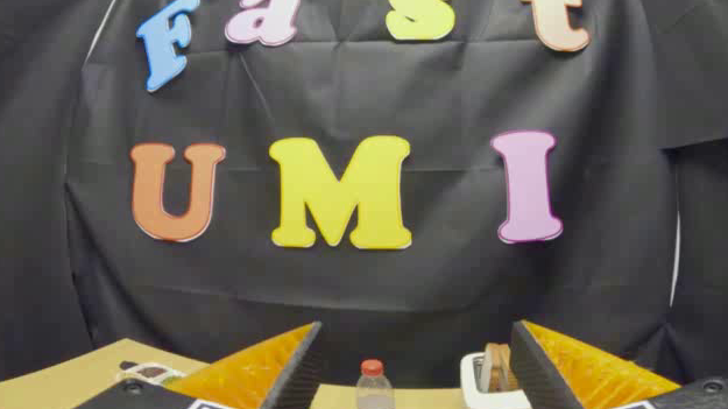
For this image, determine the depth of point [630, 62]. The depth is 76.8 cm.
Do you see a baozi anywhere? no
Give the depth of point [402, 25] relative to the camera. Around 91.5 cm.
